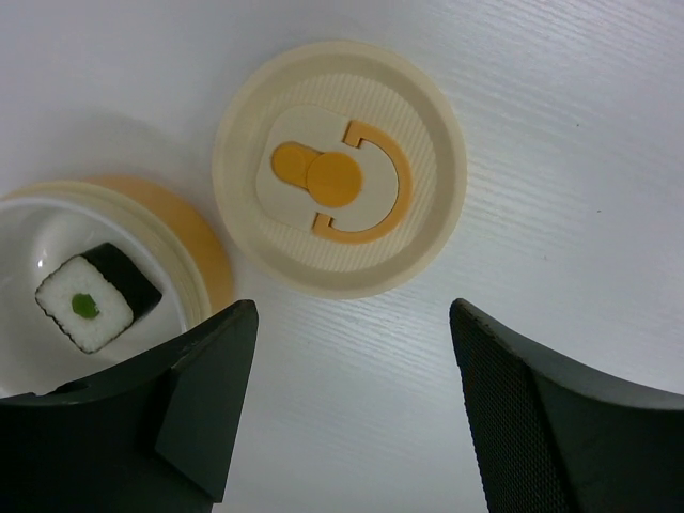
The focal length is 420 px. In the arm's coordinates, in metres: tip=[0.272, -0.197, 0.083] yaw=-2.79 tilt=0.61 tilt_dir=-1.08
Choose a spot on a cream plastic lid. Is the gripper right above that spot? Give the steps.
Cream plastic lid: pixel (340, 171)
Going straight down, the gripper lands at: (363, 265)
Error right in the picture ~ -0.010 m
Error up in the picture ~ 0.046 m
Picture right, in the arm's axes = (cos(yaw), sin(yaw)) = (cos(-2.79), sin(-2.79)) = (-0.939, -0.344)
Picture up, in the arm's axes = (-sin(yaw), cos(yaw)) = (0.344, -0.939)
Move = error right * picture right + error up * picture up = -0.010 * (-0.939, -0.344) + 0.046 * (0.344, -0.939) = (0.025, -0.040) m
Target = tip + move = (0.272, -0.197) + (0.025, -0.040) = (0.297, -0.237) m
Distance to move = sqrt(0.025**2 + (-0.040)**2) = 0.047 m
Lined up (within 0.02 m)? 0.047 >= 0.02, so no
